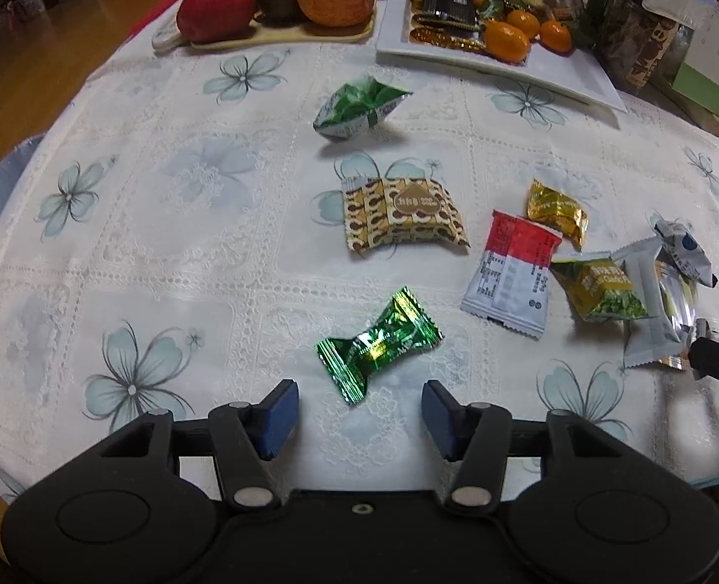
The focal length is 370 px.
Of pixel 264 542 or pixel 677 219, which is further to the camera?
pixel 677 219

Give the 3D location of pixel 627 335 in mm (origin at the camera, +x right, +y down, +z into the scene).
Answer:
(172, 27, 191)

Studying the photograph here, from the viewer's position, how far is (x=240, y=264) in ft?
0.673

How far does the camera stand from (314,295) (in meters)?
0.199

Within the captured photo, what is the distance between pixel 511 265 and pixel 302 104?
0.195 metres

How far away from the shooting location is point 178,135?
249 millimetres

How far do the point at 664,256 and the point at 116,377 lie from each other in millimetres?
374

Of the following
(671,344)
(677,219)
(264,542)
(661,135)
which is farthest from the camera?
(661,135)

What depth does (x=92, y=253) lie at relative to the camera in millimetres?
207

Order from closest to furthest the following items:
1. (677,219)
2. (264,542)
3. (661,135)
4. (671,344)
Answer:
(264,542)
(671,344)
(677,219)
(661,135)

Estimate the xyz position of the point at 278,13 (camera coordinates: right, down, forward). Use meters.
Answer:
(-0.085, -0.293, 0.299)

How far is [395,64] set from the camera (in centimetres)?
28.3

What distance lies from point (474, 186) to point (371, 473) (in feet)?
0.615

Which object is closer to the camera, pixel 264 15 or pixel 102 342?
pixel 102 342

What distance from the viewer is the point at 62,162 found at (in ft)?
0.805

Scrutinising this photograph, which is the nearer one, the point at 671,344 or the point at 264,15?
the point at 671,344

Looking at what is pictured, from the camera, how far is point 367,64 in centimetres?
28.2

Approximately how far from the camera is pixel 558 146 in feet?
0.830

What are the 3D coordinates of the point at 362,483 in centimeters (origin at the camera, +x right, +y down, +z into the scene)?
(0.1, 9.2, 16.1)

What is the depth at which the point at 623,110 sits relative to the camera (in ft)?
0.843

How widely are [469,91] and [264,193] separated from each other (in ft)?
0.647

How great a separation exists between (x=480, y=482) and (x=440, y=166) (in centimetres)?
21.5

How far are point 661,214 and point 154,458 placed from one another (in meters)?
0.365
